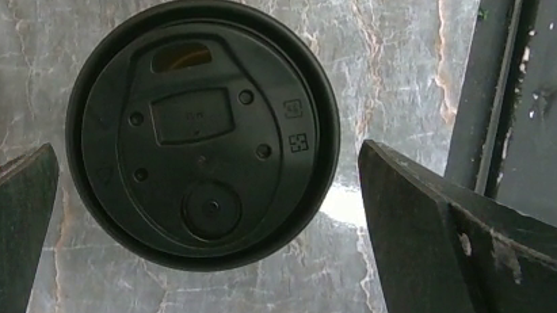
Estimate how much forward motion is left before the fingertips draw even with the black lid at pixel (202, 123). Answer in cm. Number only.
1.5
